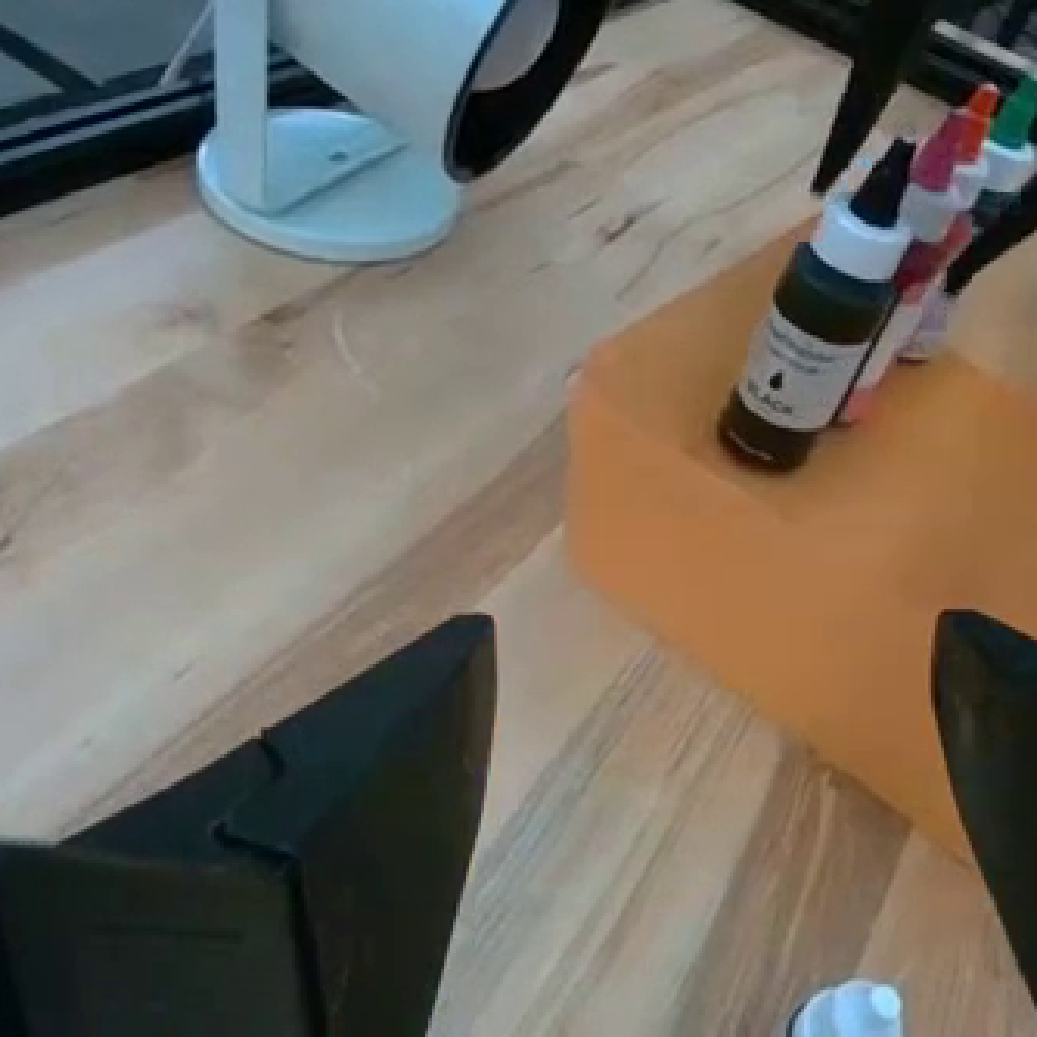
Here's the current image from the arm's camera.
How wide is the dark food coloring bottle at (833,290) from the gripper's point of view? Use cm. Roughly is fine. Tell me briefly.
Around 3 centimeters, I'd say.

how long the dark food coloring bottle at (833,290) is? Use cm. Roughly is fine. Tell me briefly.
Estimated 12 centimeters.

